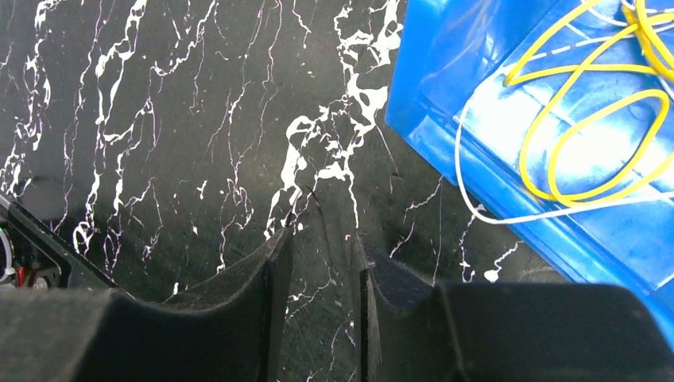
Input: Estimate the camera's range to the point at (x=168, y=66). Use metres. Answer in JSON.
Output: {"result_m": 0.276}
Input: Give the 3D distance separating the point at (x=280, y=270) and the point at (x=211, y=367). Use metres. Answer in JSON.
Output: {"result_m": 0.067}
Input: What's the range from the camera to the point at (x=280, y=270)? Use metres. Answer in JSON.
Output: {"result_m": 0.128}
Input: In terms of distance to the camera, which is greater: the point at (x=458, y=151) or the point at (x=362, y=18)? Answer in JSON.
Output: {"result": "point at (x=362, y=18)"}
